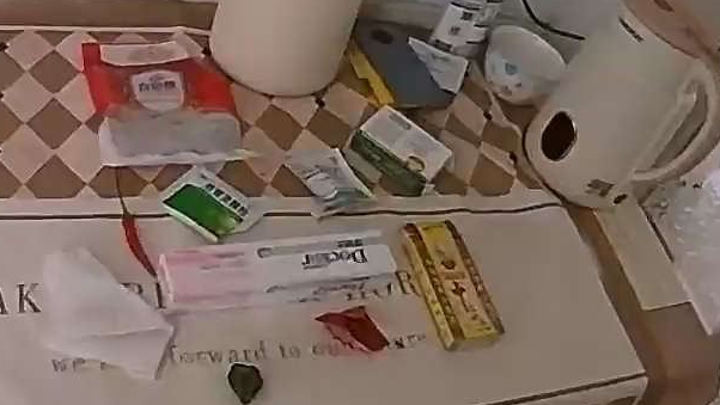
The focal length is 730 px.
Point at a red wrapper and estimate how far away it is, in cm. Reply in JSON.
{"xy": [351, 330], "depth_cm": 63.3}
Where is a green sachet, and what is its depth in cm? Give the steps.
Position in the image: (207, 204)
Edges: (177, 180), (239, 232)
Size in pixels = √((239 − 177)² + (232 − 180)²) = 81 px
Physical size ≈ 8.0 cm
Distance = focal length × physical size / size in pixels = 730 × 8.0 / 81 = 72.1 cm
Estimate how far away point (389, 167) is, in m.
0.78
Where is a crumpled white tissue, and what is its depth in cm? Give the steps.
Position in the image: (99, 307)
Edges: (37, 291), (173, 334)
Size in pixels = √((173 − 37)² + (334 − 291)²) = 143 px
Physical size ≈ 11.9 cm
Distance = focal length × physical size / size in pixels = 730 × 11.9 / 143 = 60.7 cm
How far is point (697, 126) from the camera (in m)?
0.69
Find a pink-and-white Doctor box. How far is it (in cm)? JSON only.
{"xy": [276, 265], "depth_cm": 66.1}
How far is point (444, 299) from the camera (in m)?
0.66
